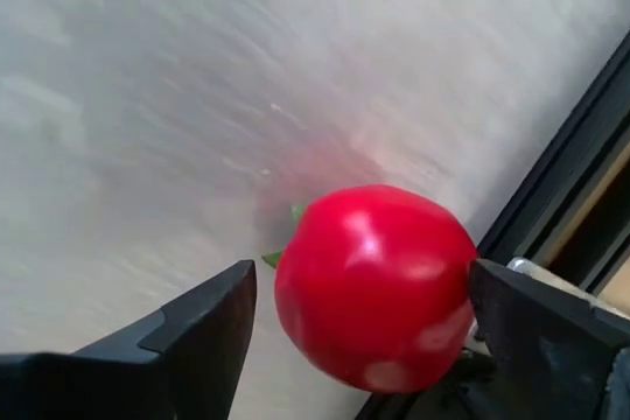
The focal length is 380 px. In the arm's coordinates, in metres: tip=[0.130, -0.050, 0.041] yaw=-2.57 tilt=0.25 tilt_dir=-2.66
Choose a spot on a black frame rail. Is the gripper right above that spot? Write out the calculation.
Black frame rail: pixel (607, 163)
Where the gripper would land: (369, 275)
Offset right in the image ≈ 0.136 m
Offset up in the image ≈ 0.011 m
Image right, in the arm's axes = (cos(yaw), sin(yaw)) = (cos(-2.57), sin(-2.57)) = (-0.841, -0.541)
Image up, in the arm's axes = (-sin(yaw), cos(yaw)) = (0.541, -0.841)
Move = offset right × image right + offset up × image up = 0.136 × (-0.841, -0.541) + 0.011 × (0.541, -0.841) = (-0.108, -0.083) m
Goal = tip + move = (0.130, -0.050) + (-0.108, -0.083) = (0.022, -0.133) m
Distance to move = √((-0.108)² + (-0.083)²) = 0.136 m
Lined up (within 0.02 m)? 0.136 ≥ 0.02, so no
